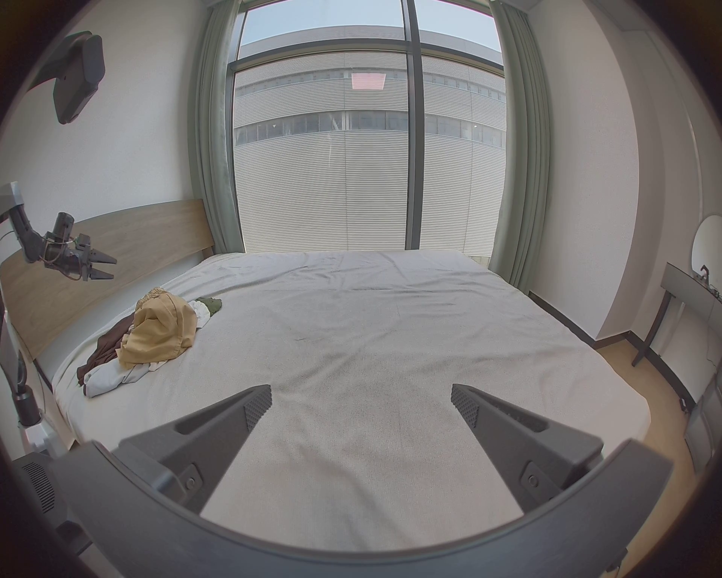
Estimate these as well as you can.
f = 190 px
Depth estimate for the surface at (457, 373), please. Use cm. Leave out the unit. 37.9
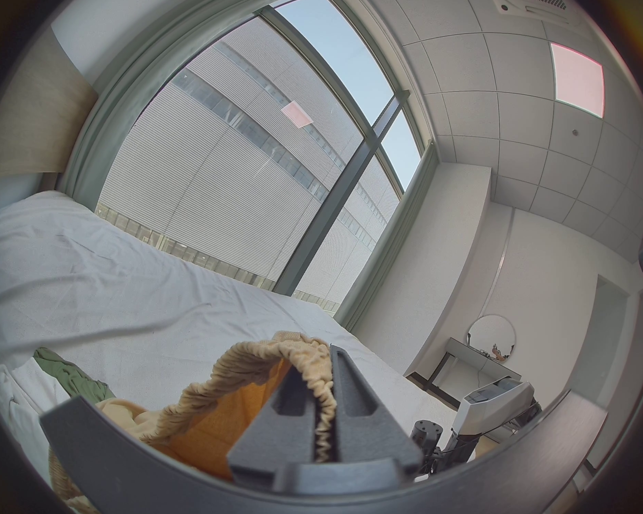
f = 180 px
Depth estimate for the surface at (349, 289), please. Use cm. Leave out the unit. 182.9
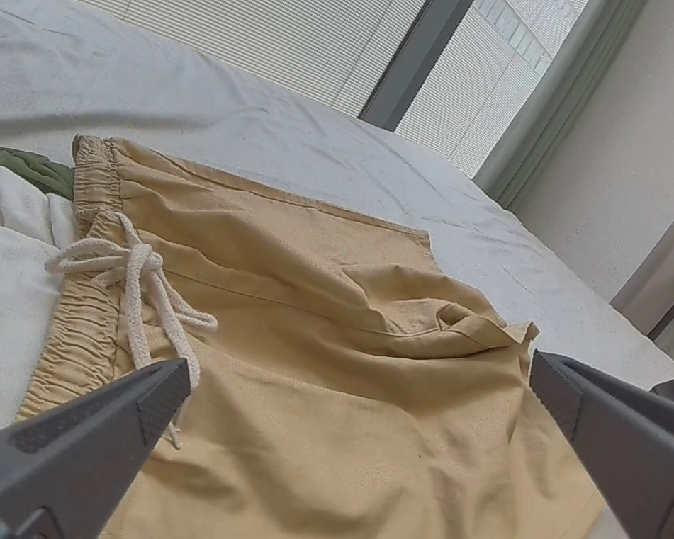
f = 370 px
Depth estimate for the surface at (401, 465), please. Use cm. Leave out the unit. 24.3
